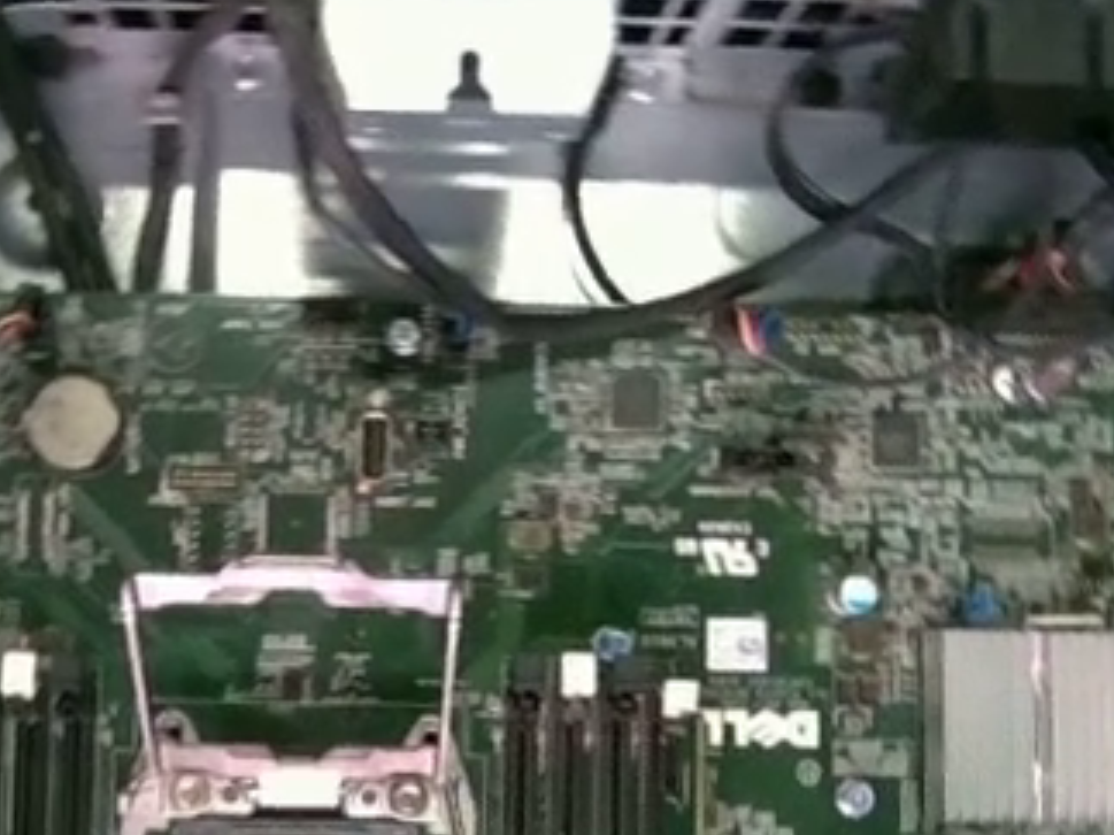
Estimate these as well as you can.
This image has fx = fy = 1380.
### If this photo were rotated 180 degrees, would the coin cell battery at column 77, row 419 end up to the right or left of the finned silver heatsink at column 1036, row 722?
right

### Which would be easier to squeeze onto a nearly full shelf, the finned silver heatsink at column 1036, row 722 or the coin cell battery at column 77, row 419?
the coin cell battery

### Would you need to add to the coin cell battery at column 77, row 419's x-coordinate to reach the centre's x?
yes

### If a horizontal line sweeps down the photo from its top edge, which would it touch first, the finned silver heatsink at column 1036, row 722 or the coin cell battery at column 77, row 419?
the coin cell battery

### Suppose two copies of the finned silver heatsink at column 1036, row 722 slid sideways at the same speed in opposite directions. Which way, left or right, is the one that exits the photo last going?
left

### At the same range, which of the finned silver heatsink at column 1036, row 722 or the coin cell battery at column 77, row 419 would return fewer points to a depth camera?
the coin cell battery

